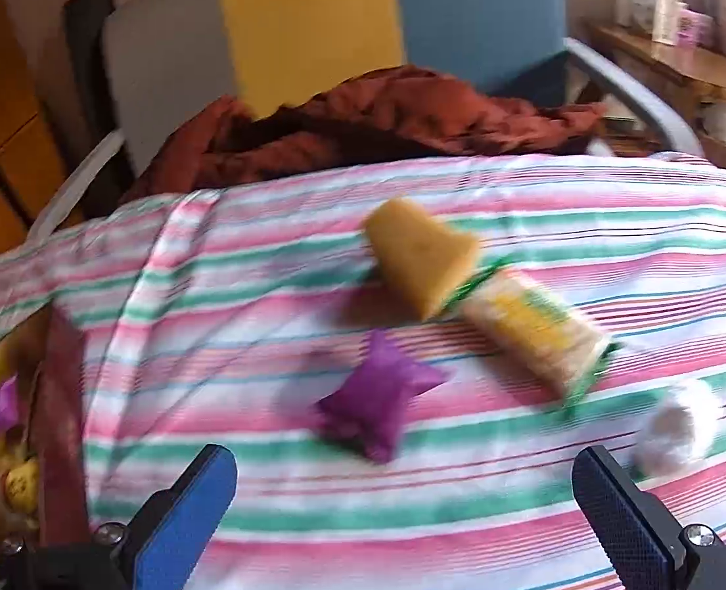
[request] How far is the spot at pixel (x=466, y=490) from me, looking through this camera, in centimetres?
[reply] It's 19.4 cm away.
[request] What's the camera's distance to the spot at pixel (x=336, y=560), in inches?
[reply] Depth: 7.0 in.
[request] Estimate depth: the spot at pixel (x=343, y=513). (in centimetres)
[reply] Maybe 19.6 cm.
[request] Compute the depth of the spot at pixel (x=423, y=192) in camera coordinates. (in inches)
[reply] Maybe 14.6 in.
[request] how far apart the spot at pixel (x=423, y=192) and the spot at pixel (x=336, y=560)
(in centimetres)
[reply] About 31.1 cm apart.
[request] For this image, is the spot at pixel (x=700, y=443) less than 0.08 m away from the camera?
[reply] no
